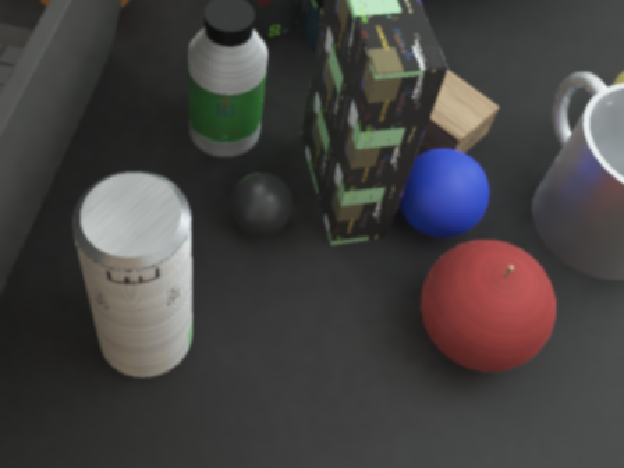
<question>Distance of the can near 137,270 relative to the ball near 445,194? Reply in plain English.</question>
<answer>It comes to 213 mm.</answer>
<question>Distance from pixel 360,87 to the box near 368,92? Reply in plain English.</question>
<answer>Close to 14 mm.</answer>
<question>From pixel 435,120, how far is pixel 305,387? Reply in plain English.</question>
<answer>Around 202 mm, point to point.</answer>
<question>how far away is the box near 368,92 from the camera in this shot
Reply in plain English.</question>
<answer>It's roughly 399 mm from the lens.</answer>
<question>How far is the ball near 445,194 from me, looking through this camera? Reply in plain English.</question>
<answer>That's 491 mm.</answer>
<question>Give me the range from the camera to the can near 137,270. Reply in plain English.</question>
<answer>I'd say 353 mm.</answer>
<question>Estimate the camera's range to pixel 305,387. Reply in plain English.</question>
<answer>Roughly 471 mm from the viewpoint.</answer>
